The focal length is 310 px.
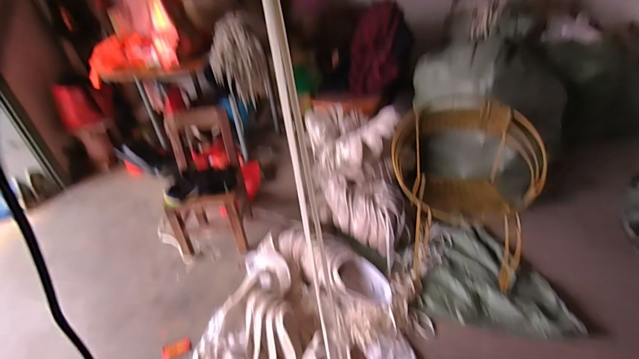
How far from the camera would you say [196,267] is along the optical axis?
1.45 metres

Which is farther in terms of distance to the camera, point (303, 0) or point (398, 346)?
point (303, 0)

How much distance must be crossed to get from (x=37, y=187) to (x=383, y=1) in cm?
243.3

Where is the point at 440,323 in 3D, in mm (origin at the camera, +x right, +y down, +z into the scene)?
(432, 515, 1115)

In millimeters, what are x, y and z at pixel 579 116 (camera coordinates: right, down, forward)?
(1448, -351, 1735)

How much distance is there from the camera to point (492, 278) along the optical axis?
1.29m

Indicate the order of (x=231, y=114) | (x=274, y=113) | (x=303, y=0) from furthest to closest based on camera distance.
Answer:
(x=274, y=113) > (x=303, y=0) > (x=231, y=114)

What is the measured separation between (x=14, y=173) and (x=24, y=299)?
1.01 meters

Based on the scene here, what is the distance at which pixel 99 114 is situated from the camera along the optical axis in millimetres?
2088

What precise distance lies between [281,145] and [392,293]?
1581mm

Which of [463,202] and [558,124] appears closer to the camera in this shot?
[463,202]

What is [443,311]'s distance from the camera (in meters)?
1.15

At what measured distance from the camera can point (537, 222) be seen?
5.829 ft

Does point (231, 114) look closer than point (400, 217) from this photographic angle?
No

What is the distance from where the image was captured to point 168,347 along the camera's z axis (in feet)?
3.61

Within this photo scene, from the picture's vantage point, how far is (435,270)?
53.04 inches

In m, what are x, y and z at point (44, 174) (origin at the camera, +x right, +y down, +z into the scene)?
(-1.758, -0.034, 1.997)

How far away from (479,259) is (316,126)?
1.00 meters

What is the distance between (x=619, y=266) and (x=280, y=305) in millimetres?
1538

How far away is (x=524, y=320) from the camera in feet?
3.62

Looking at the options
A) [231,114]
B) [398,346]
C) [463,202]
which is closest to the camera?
[398,346]

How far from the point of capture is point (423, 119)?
135.2 centimetres

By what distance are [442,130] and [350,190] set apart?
19.28 inches
